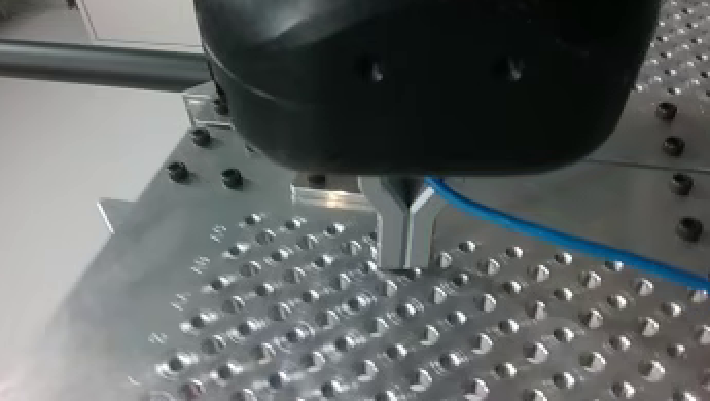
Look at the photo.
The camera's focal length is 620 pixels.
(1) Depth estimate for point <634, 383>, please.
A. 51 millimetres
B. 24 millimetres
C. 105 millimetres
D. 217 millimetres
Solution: D
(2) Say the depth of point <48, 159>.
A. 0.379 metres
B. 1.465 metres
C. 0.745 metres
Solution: B
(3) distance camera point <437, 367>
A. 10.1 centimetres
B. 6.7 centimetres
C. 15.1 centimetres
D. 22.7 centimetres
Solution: D
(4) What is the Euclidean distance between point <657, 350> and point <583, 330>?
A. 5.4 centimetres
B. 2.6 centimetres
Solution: B
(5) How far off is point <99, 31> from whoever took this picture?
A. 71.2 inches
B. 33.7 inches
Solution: A
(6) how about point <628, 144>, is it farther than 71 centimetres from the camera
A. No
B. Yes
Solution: A
